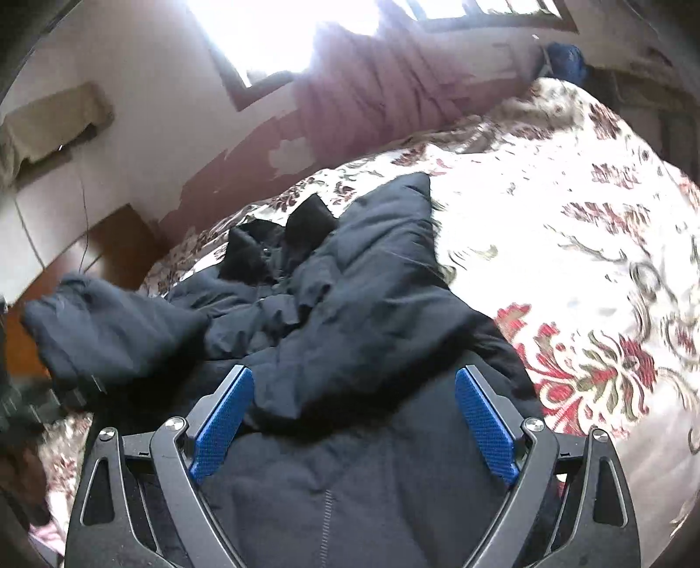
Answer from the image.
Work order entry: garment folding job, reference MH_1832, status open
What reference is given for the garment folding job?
MH_1832

The spot at 260,167 closer than 250 cm to the lens?
yep

Between the dark padded jacket seen at 350,314 and the maroon curtain seen at 371,91, how much farther out is the latter? No need to be exact.
about 63 cm

Straight-line distance, the dark padded jacket seen at 350,314 to the maroon curtain seen at 371,91? No need to be exact.
about 102 cm

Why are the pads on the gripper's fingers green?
They're actually blue.

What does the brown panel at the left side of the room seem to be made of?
Wood

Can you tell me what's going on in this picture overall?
A dark padded jacket is spread out on a bed with a white, floral-patterned cover, seen past a gripper with two blue-padded fingers. Behind the bed are bright windows, a reddish-purple curtain and a wall with patchy paint.

